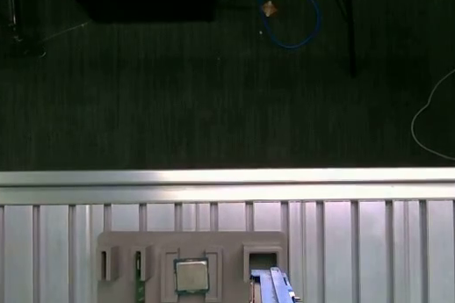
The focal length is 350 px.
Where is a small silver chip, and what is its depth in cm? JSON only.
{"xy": [191, 271], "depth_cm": 36.8}
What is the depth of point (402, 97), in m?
1.239
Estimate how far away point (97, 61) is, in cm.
119.6
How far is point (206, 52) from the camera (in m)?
1.207
